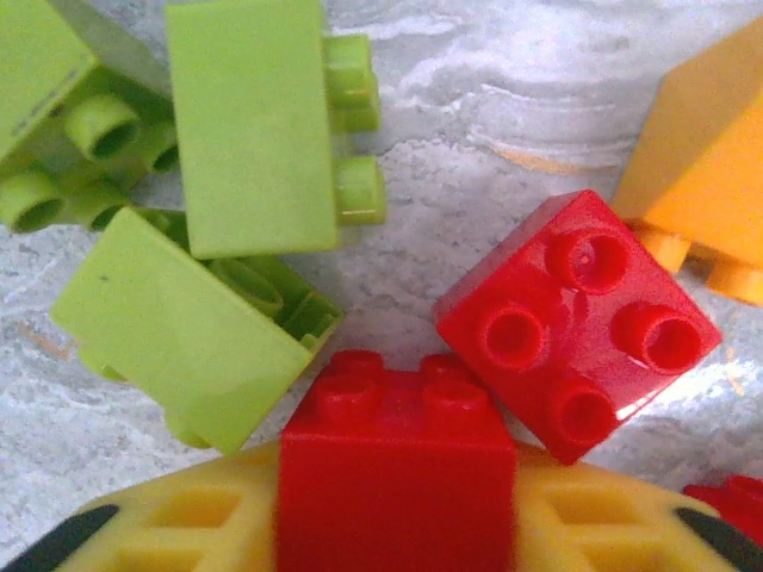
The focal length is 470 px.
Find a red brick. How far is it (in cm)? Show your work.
Pixel: (394, 478)
Edges: (280, 461), (518, 461)
Size in pixels = 518 - 280 = 238 px
Physical size ~ 3.2 cm
Distance = focal length * physical size / size in pixels = 470 * 3.2 / 238 = 6.3 cm
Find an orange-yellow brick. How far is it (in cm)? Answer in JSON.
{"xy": [703, 167], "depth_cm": 6.3}
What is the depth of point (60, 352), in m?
0.096
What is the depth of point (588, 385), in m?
0.069
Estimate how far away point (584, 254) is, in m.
0.070
